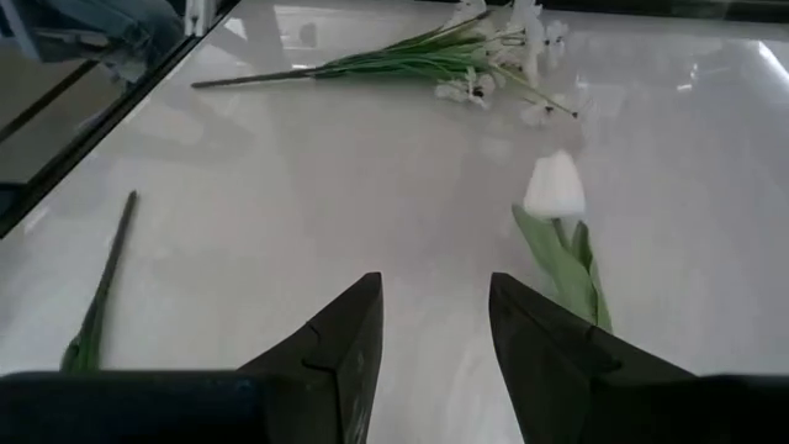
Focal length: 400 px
Q: Is the width of the tulip at (556, 186) above 1.8 cm? Reply YES or NO.
A: YES
Q: please estimate depth for the tulip at (556, 186)
Measure in centimeters. Roughly is fine.
A: 23 cm
